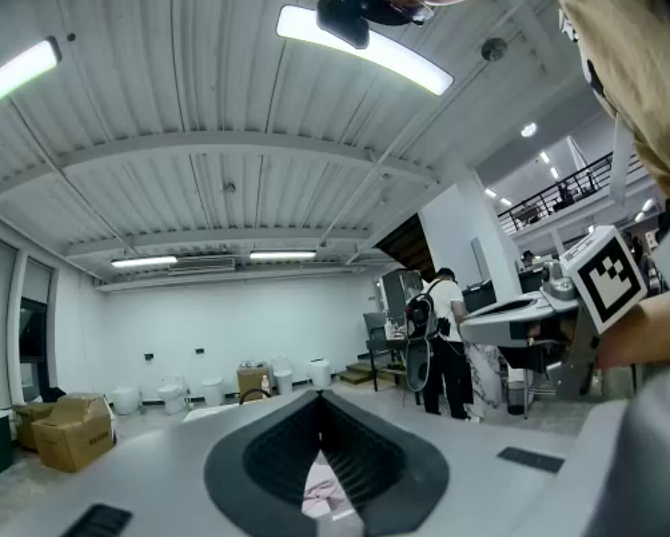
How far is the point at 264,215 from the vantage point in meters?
2.848

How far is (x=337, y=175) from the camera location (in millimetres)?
2415

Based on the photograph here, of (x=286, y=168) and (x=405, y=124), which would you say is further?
(x=286, y=168)

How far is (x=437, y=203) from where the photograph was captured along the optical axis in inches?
127.85

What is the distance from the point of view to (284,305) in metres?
4.386

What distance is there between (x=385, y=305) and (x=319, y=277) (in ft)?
6.424

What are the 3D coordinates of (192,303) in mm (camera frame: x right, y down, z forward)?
(-2969, 683, 3587)

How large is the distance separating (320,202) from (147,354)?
4413mm

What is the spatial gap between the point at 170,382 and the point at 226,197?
3513 millimetres

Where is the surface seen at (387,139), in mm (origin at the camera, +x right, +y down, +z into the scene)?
(571, -1375, 1992)

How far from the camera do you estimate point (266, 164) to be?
2.013 metres

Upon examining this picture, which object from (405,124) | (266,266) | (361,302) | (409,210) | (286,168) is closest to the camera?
(405,124)

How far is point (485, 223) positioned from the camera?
6.494 feet

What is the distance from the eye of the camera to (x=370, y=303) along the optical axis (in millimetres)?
5316

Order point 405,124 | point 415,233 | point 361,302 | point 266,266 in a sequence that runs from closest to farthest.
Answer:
1. point 405,124
2. point 415,233
3. point 266,266
4. point 361,302

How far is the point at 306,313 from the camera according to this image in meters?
4.521

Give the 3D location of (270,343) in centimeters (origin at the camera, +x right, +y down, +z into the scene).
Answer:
(-137.3, 160.0, 395.7)

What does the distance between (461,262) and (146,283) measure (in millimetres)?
5706

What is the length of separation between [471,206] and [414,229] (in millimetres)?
1552

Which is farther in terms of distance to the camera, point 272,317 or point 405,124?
point 272,317

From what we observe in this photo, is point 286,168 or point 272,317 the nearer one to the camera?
point 286,168

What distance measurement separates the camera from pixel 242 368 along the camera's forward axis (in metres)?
3.329

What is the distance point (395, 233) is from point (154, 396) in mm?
5893
